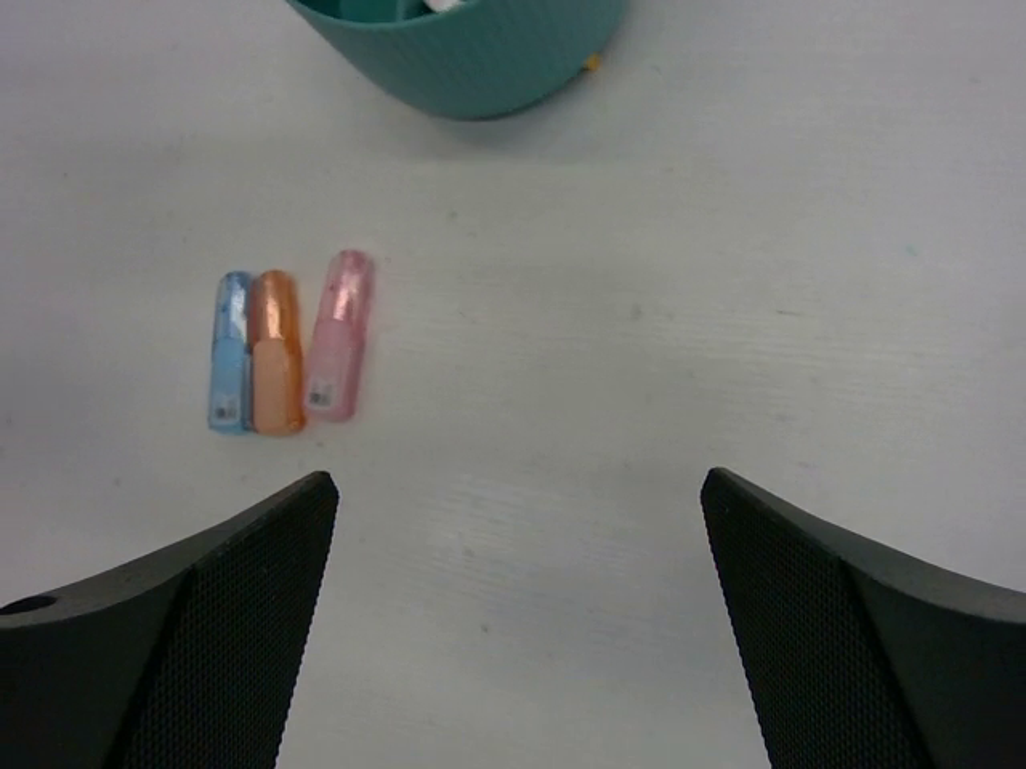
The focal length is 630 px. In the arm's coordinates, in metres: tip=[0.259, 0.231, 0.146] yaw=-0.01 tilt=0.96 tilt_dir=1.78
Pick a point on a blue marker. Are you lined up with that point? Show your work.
Blue marker: at (230, 407)
Going straight down, the gripper lands at: (614, 450)
Gap right in the image ~ -0.193 m
Gap up in the image ~ 0.020 m
Image right, in the arm's axes = (cos(yaw), sin(yaw)) = (cos(-0.01), sin(-0.01)) = (1.000, -0.010)
Image up, in the arm's axes = (-sin(yaw), cos(yaw)) = (0.010, 1.000)
Move = gap right * image right + gap up * image up = -0.193 * (1.000, -0.010) + 0.020 * (0.010, 1.000) = (-0.193, 0.022) m
Target = tip + move = (0.259, 0.231) + (-0.193, 0.022) = (0.066, 0.253) m
Distance to move = sqrt((-0.193)**2 + 0.022**2) = 0.194 m
Lined up (within 0.02 m)? 0.194 >= 0.02, so no
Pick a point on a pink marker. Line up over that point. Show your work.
Pink marker: at (332, 359)
Going straight down, the gripper lands at: (614, 450)
Gap right in the image ~ -0.134 m
Gap up in the image ~ 0.044 m
Image right, in the arm's axes = (cos(yaw), sin(yaw)) = (cos(-0.01), sin(-0.01)) = (1.000, -0.010)
Image up, in the arm's axes = (-sin(yaw), cos(yaw)) = (0.010, 1.000)
Move = gap right * image right + gap up * image up = -0.134 * (1.000, -0.010) + 0.044 * (0.010, 1.000) = (-0.134, 0.045) m
Target = tip + move = (0.259, 0.231) + (-0.134, 0.045) = (0.125, 0.276) m
Distance to move = sqrt((-0.134)**2 + 0.045**2) = 0.141 m
Lined up before the move (within 0.02 m)? 0.141 >= 0.02, so no
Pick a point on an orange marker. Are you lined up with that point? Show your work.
Orange marker: at (273, 300)
Going straight down, the gripper lands at: (614, 450)
Gap right in the image ~ -0.170 m
Gap up in the image ~ 0.075 m
Image right, in the arm's axes = (cos(yaw), sin(yaw)) = (cos(-0.01), sin(-0.01)) = (1.000, -0.010)
Image up, in the arm's axes = (-sin(yaw), cos(yaw)) = (0.010, 1.000)
Move = gap right * image right + gap up * image up = -0.170 * (1.000, -0.010) + 0.075 * (0.010, 1.000) = (-0.169, 0.077) m
Target = tip + move = (0.259, 0.231) + (-0.169, 0.077) = (0.090, 0.308) m
Distance to move = sqrt((-0.169)**2 + 0.077**2) = 0.186 m
Lined up (within 0.02 m)? 0.186 >= 0.02, so no
